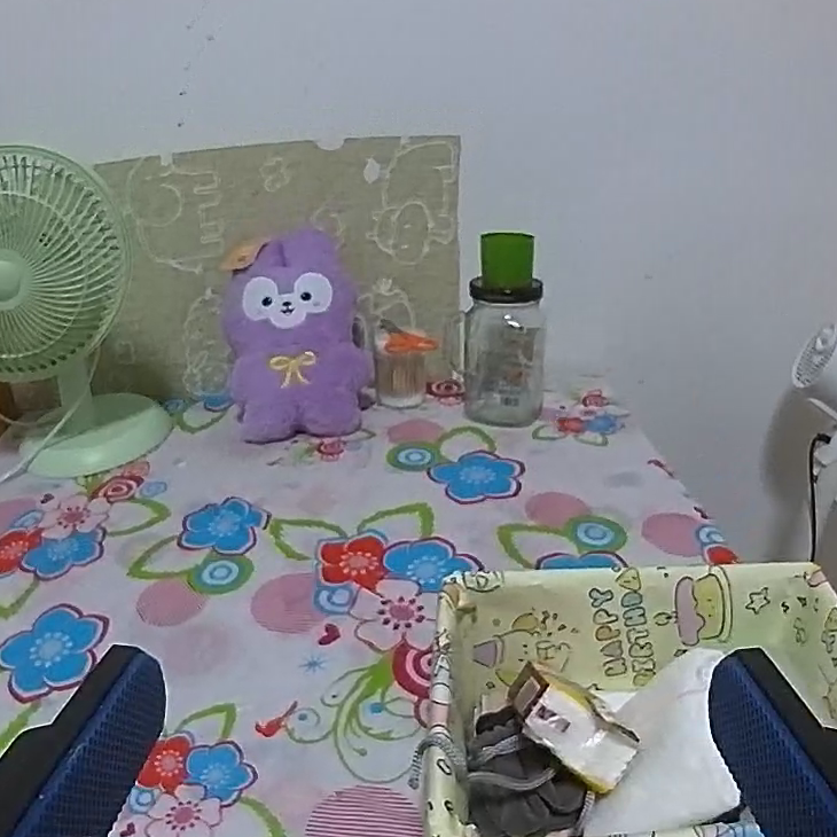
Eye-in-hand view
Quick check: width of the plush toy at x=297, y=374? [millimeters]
About 128 millimeters

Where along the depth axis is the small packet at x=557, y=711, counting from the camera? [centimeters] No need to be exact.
About 26 centimeters

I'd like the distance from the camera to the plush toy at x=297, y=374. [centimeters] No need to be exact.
About 68 centimeters

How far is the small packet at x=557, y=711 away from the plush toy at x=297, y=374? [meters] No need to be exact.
About 0.49 meters

